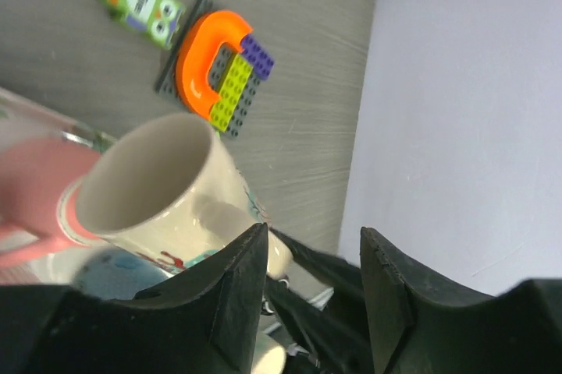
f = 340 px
<question>What is the current distance between the fingertips and the handle at (46,245) (mm)? Digits only.</question>
<answer>205</answer>
<question>How far does the mug at (37,171) sit from the gripper fingertips (mm)? Digits only.</question>
<answer>219</answer>
